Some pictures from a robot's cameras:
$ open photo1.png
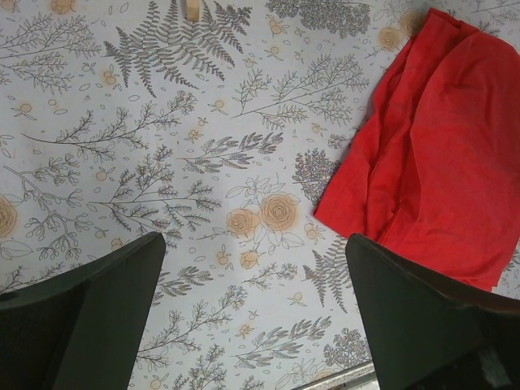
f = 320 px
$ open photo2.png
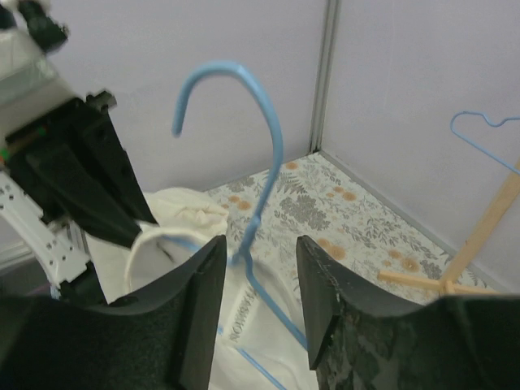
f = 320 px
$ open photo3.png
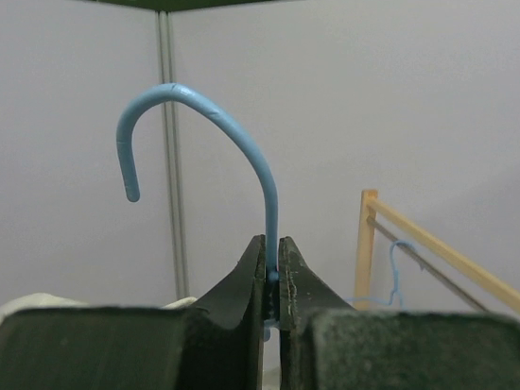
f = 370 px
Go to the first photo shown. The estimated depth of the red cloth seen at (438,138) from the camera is 0.356 m.
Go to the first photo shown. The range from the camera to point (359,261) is 0.132 m.
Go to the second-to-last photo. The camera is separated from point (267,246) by 0.780 m.
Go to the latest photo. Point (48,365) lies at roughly 0.032 m from the camera.
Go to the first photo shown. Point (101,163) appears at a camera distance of 0.297 m.
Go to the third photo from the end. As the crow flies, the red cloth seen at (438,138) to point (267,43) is 0.220 m.
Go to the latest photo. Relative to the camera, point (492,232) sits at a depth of 0.627 m.
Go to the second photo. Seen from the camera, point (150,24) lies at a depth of 0.655 m.
